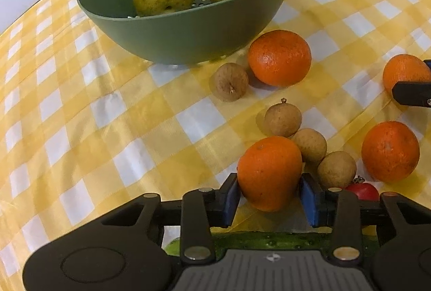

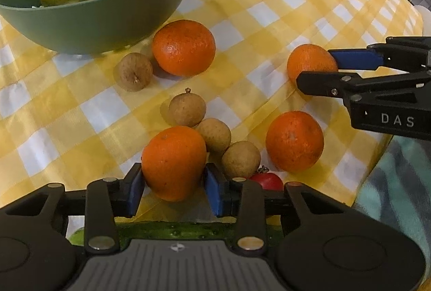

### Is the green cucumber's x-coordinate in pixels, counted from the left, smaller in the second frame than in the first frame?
yes

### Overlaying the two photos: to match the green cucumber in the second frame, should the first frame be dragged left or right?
left

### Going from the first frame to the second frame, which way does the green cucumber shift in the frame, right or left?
left

